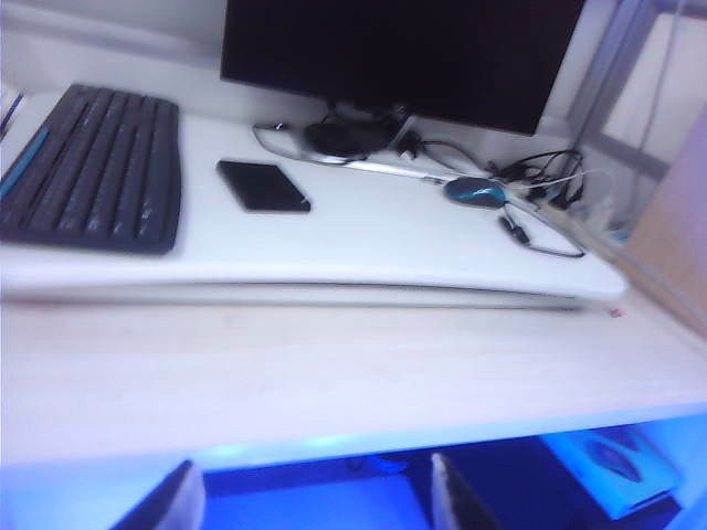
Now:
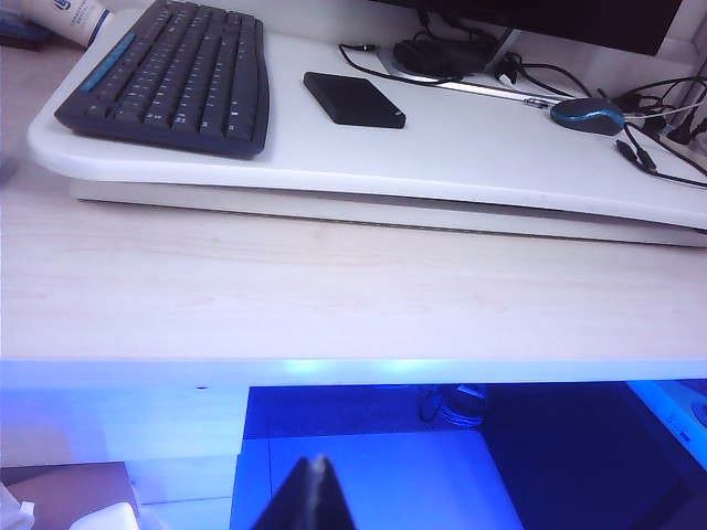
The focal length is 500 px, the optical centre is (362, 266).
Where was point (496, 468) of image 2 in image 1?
[423, 516]
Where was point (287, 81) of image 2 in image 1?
[201, 168]
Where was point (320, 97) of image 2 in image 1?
[232, 185]
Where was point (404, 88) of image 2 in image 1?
[314, 170]
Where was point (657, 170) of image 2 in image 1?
[531, 244]
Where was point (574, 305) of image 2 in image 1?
[462, 372]
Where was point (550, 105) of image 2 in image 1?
[444, 183]
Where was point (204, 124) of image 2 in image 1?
[116, 229]
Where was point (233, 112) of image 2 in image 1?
[144, 214]
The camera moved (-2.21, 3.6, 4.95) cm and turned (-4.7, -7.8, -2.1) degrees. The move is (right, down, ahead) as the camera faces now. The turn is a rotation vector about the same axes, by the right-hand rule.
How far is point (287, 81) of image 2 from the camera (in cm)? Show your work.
Same point in image 1: (201, 168)
Lens distortion: small
With the camera's turn undone = (201, 168) rotated by (4.7, 7.8, 2.1) degrees = (275, 124)
Parallax in y = 124 − 81 = 43 px
Pixels from centre = 124 − 266 = -142 px
Depth = (focal length × move down − pixels from centre × move ahead) / parallax = (500 × 3.6 − (-142) × 4.95) / 43 = (1800 − (-702.9)) / 43 = 2502.9 / 43 = 58.2 cm
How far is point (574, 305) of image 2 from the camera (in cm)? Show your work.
Same point in image 1: (462, 372)
Lens distortion: small
With the camera's turn undone = (462, 372) rotated by (4.7, 7.8, 2.1) degrees = (530, 338)
Parallax in x = 530 − 574 = -44 px
Pixels from centre = 530 − 362 = 168 px
Depth = (focal length × move right − pixels from centre × move ahead) / parallax = (500 × (-2.21) − 168 × 4.95) / (-44) = (-1105 − 831.6) / (-44) = -1936.6 / (-44) = 44.0 cm
